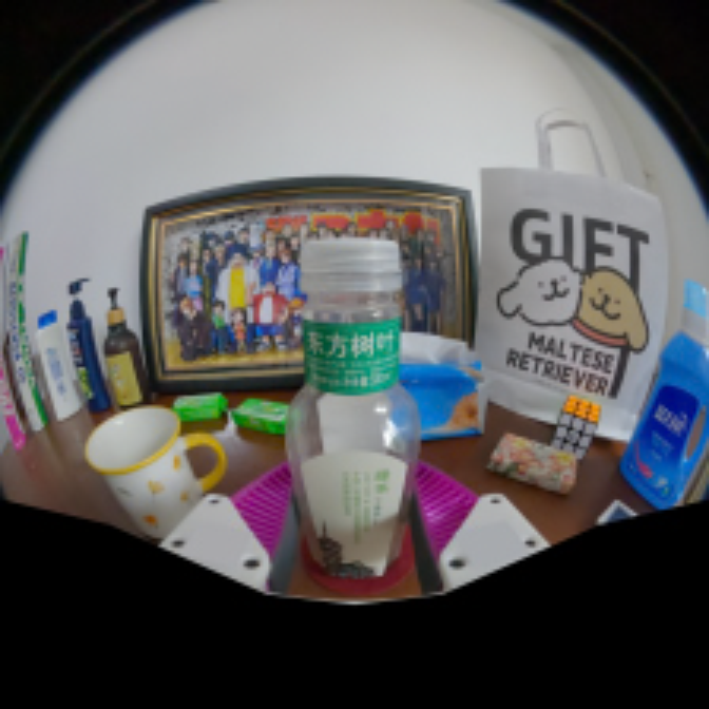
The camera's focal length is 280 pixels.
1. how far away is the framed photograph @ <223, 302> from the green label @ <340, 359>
38.4 centimeters.
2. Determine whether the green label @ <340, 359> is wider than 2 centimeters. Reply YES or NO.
YES.
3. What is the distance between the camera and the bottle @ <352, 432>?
9.4 centimeters.
